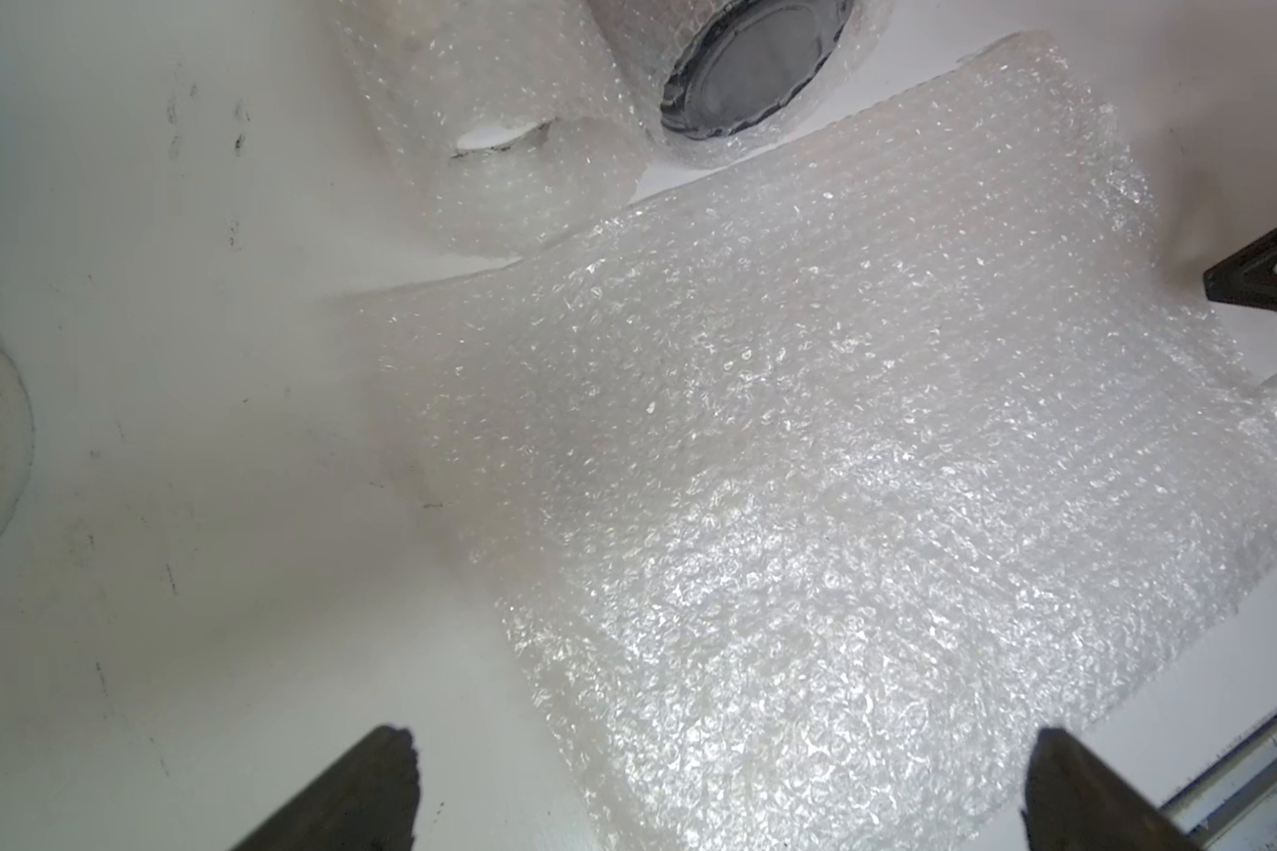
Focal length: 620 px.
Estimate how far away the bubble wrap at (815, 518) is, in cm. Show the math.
True size ~ 39.1 cm
Opposite edges: (524, 667), (1213, 316)
Size in pixels = sqrt((1213 - 524)**2 + (667 - 316)**2) = 773 px
Distance from the camera = focal length * true size / size in pixels = 620 * 39.1 / 773 = 31.4 cm
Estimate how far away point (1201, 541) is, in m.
0.313
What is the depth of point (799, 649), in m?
0.268
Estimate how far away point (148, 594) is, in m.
0.230
